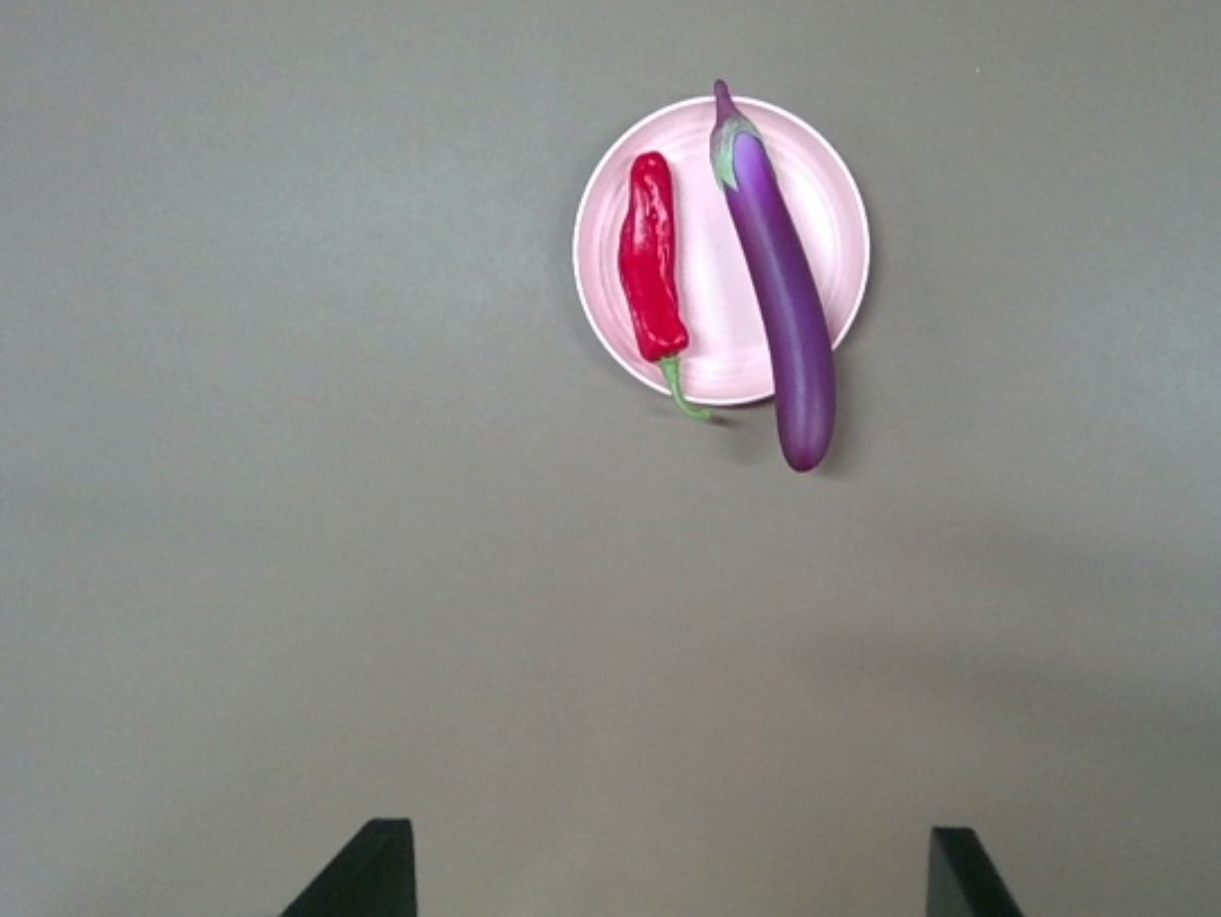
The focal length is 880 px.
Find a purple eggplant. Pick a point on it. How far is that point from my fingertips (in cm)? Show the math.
Where the fingertips would meet: pixel (673, 878), depth ~ 16.4 cm
Purple eggplant: pixel (798, 336), depth ~ 54.8 cm
Forward = object depth - fingertip depth = 54.8 - 16.4 = 38.4 cm
Right of the fingertips ~ 5.5 cm
Down from the fingertips ~ -19.5 cm
Total distance = sqrt(forward**2 + right**2 + down**2) = sqrt(38.4**2 + 5.5**2 + (-19.5)**2) = 43.4 cm
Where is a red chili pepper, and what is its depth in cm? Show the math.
Position in the image: (647, 233)
Opposite edges: (635, 160), (672, 394)
Apparent size = sqrt((672 - 635)**2 + (394 - 160)**2) = 237 px
Real size ~ 15.3 cm
Depth = focal length * real size / apparent size = 880 * 15.3 / 237 = 56.8 cm
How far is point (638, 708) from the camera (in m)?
0.675
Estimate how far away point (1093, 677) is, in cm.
65.1
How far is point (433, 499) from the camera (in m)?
0.650
